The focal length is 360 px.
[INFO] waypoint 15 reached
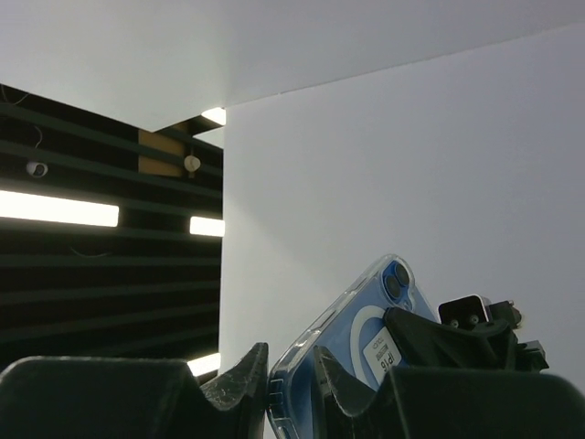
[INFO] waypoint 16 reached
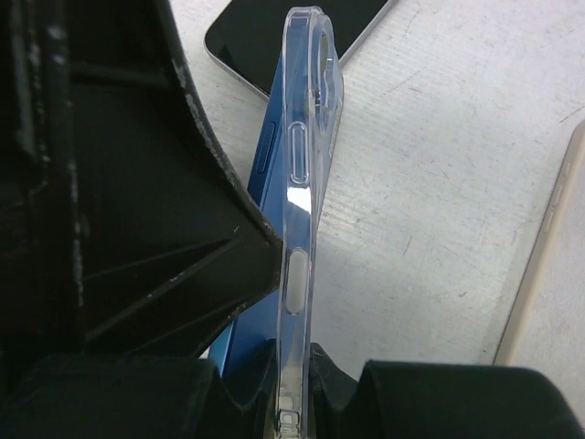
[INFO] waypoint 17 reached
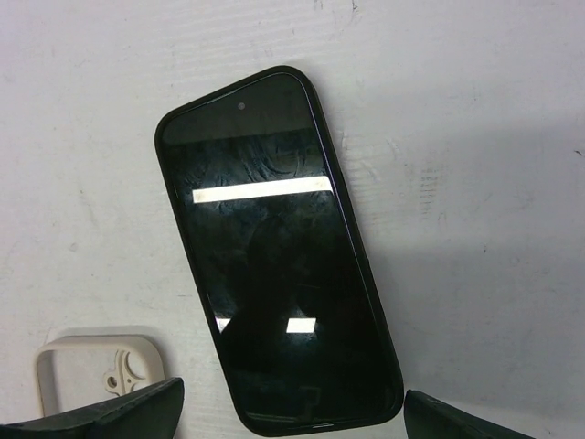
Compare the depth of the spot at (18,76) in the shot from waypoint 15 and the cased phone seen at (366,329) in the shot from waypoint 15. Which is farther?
spot at (18,76) in the shot from waypoint 15
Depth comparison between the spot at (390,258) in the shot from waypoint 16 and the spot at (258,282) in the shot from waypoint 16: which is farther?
spot at (390,258) in the shot from waypoint 16
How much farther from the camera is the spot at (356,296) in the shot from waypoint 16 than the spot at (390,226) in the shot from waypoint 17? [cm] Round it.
3
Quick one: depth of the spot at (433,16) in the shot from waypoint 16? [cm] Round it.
17
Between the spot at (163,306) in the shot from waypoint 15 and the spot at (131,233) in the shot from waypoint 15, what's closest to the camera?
spot at (131,233) in the shot from waypoint 15
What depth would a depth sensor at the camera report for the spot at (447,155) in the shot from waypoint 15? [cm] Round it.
58
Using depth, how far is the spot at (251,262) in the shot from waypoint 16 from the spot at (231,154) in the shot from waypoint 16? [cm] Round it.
9
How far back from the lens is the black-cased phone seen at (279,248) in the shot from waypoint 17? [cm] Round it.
14
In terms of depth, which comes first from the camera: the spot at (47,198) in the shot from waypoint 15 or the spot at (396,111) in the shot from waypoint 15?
spot at (396,111) in the shot from waypoint 15
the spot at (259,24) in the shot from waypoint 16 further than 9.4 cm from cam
Yes.
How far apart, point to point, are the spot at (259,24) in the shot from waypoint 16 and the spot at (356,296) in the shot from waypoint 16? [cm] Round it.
14
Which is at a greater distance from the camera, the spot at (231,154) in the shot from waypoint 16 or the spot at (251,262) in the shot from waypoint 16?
spot at (231,154) in the shot from waypoint 16
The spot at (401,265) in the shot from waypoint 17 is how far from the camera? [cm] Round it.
15
